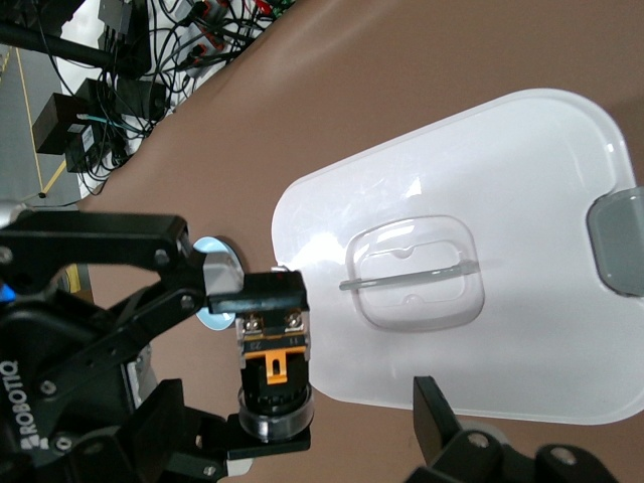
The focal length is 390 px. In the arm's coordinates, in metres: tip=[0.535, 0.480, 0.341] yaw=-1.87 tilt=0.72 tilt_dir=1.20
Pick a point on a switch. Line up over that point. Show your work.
Switch: pixel (271, 361)
Spot straight below the gripper: (300, 384)
Gap right in the image ≈ -0.007 m
Gap up in the image ≈ 0.010 m
Image right, in the arm's axes = (cos(yaw), sin(yaw)) = (cos(-1.87), sin(-1.87)) = (-0.295, -0.956)
Image up, in the arm's axes = (-sin(yaw), cos(yaw)) = (0.956, -0.295)
Move = gap right * image right + gap up * image up = -0.007 * (-0.295, -0.956) + 0.010 * (0.956, -0.295) = (0.012, 0.004) m
New position = tip + move = (0.535, 0.480) + (0.012, 0.004) = (0.547, 0.484) m
Length of the move = sqrt(0.012^2 + 0.004^2) = 0.013 m
Lined up before moving (within 0.02 m)? 0.013 < 0.02, so yes
